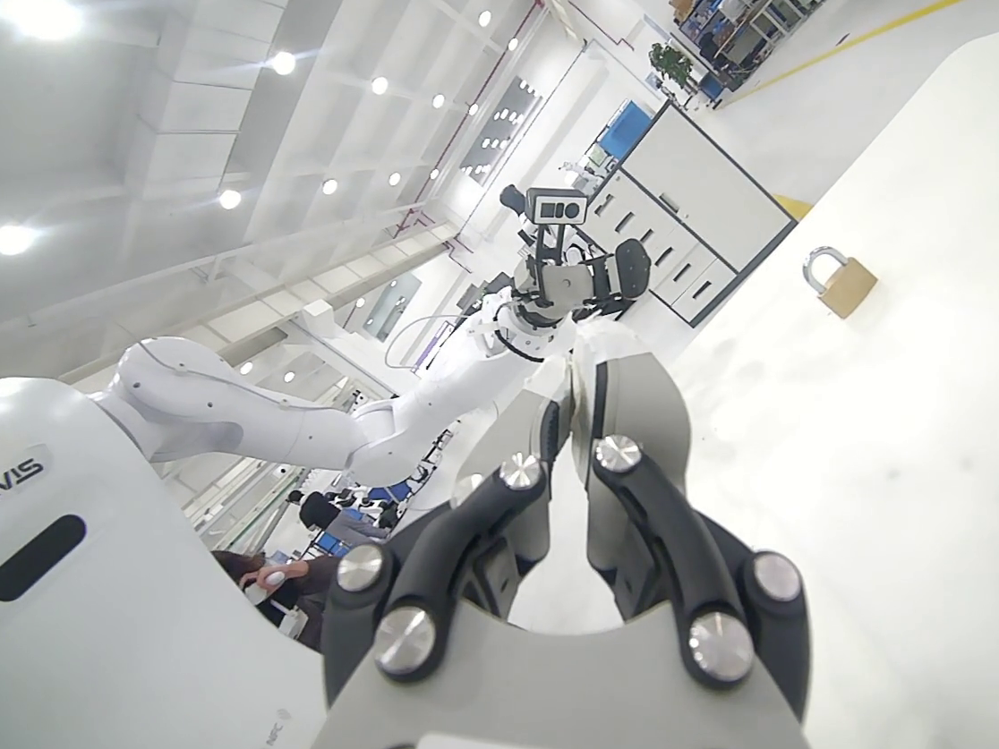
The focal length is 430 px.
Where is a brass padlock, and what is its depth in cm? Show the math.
Location: (850, 282)
Opposite edges: (818, 296), (853, 258)
Span in pixels = √((853 − 818)² + (296 − 258)²) = 52 px
Actual span ≈ 4.3 cm
Depth = focal length × actual span / span in pixels = 430 × 4.3 / 52 = 35.6 cm
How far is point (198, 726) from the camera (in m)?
0.292
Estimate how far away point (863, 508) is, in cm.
26.1
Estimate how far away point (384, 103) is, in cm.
483.1
